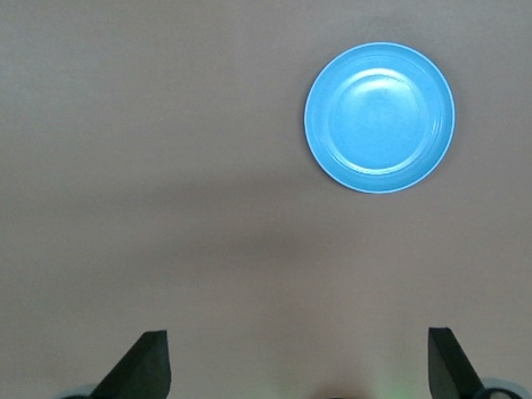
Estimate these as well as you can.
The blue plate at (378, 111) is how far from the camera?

593 mm

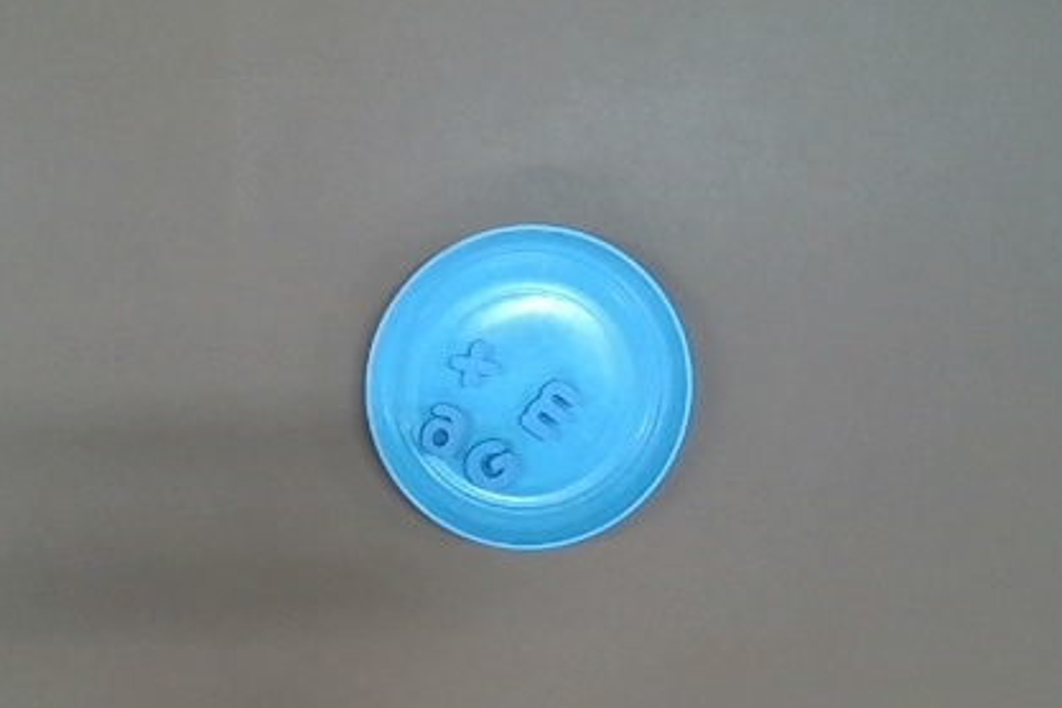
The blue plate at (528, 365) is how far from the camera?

610 mm

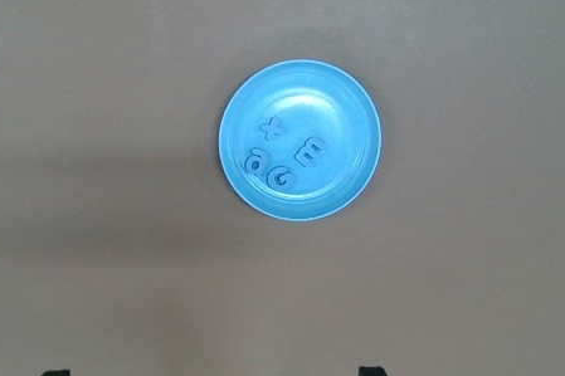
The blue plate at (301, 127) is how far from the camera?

604 mm

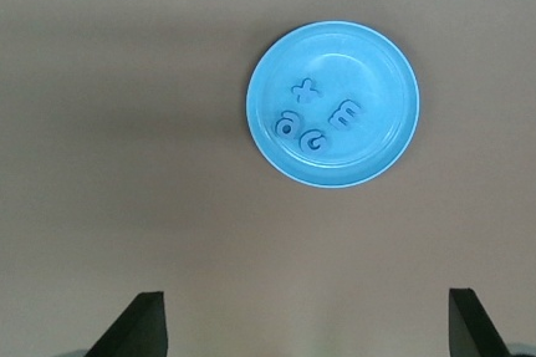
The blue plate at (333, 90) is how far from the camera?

560 mm

